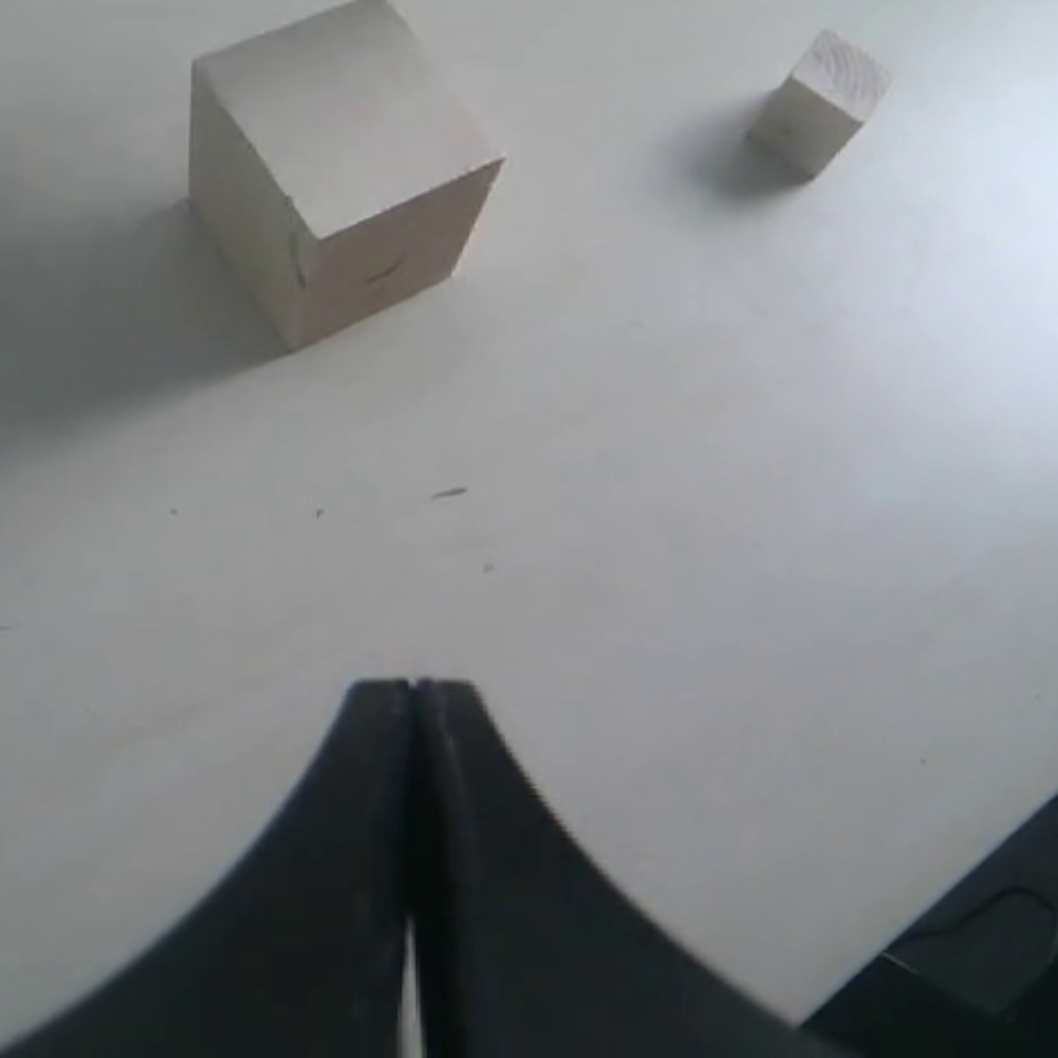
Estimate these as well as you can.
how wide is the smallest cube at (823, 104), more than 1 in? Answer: yes
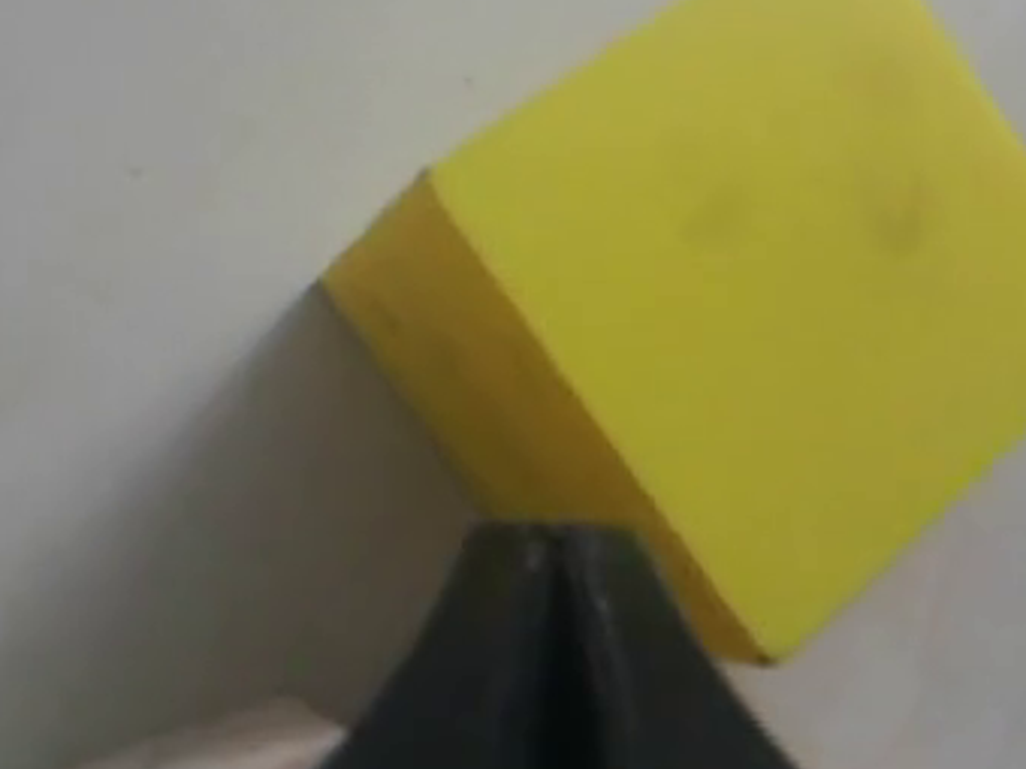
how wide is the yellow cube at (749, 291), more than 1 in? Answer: yes
